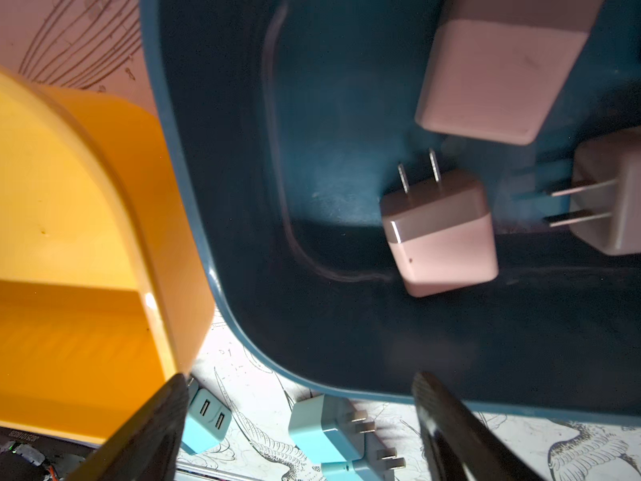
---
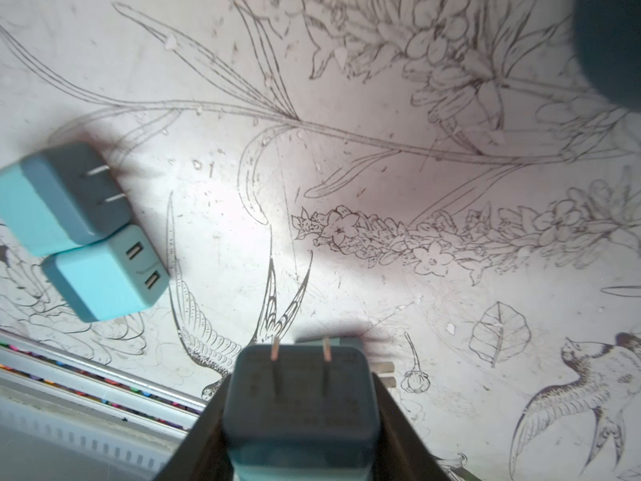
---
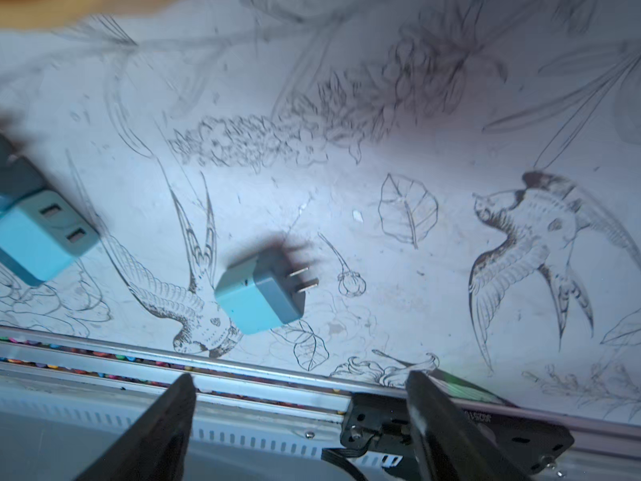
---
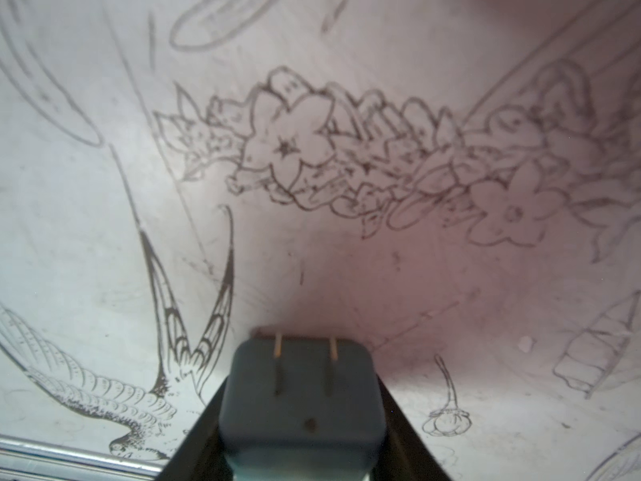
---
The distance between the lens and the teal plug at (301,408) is 71 millimeters.
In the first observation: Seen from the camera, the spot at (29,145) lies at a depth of 148 millimeters.
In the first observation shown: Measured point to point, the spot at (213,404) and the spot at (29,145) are 221 millimeters apart.
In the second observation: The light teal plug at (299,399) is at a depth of 72 millimeters.
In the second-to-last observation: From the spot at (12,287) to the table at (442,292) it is 329 millimeters.
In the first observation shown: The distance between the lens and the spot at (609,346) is 117 millimeters.
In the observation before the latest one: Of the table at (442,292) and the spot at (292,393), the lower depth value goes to the table at (442,292).
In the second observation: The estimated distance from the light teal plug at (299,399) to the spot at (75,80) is 153 millimeters.
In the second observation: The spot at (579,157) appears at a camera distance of 122 millimeters.
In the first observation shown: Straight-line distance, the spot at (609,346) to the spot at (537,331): 23 millimeters.
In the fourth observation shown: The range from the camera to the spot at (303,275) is 72 millimeters.
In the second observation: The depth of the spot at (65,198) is 108 millimeters.
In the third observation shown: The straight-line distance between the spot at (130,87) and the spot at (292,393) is 249 millimeters.
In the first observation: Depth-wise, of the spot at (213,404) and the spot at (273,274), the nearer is the spot at (273,274).
